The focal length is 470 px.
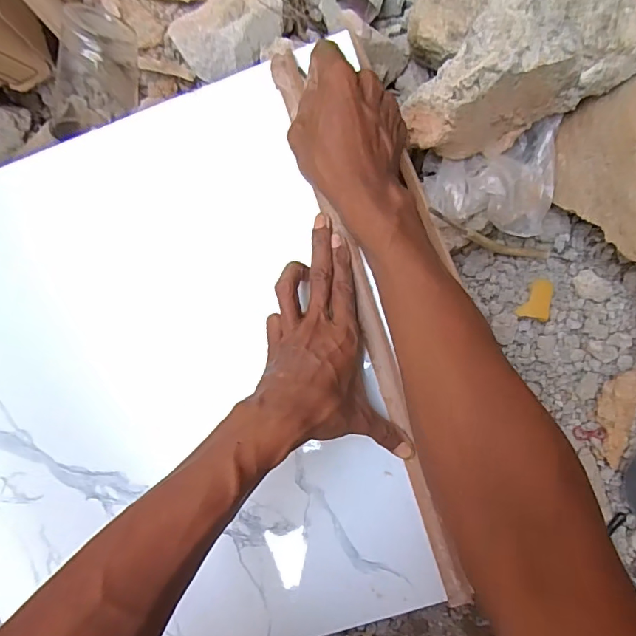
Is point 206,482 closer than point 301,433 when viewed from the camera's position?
Yes

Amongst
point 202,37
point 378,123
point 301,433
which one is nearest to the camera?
point 301,433

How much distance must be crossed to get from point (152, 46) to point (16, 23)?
119 millimetres

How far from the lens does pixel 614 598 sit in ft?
0.585

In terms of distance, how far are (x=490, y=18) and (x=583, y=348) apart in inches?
12.04

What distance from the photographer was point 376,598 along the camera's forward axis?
16.00 inches

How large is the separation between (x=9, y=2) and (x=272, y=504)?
1.693 ft

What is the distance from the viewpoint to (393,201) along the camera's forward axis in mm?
330

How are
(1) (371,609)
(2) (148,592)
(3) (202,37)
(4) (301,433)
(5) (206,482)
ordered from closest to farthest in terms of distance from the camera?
1. (2) (148,592)
2. (5) (206,482)
3. (4) (301,433)
4. (1) (371,609)
5. (3) (202,37)

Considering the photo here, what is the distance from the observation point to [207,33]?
525 mm

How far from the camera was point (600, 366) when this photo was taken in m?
0.452

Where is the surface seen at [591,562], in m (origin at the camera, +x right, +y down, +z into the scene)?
(0.125, 0.112, 0.190)

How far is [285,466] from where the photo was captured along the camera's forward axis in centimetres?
42.1

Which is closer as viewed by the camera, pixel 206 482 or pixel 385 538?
pixel 206 482

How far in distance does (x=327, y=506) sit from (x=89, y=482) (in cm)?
22.8

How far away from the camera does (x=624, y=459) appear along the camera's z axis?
1.405 feet

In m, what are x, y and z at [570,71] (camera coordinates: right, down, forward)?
(0.205, -0.194, 0.386)

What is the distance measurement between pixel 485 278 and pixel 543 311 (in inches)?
2.83

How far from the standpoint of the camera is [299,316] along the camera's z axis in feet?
1.268

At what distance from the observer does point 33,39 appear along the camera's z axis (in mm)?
529

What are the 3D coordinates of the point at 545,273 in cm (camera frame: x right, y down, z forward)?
(24.6, -4.5, 49.2)

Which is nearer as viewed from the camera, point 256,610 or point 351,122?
point 351,122

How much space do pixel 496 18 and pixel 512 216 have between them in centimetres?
14.8
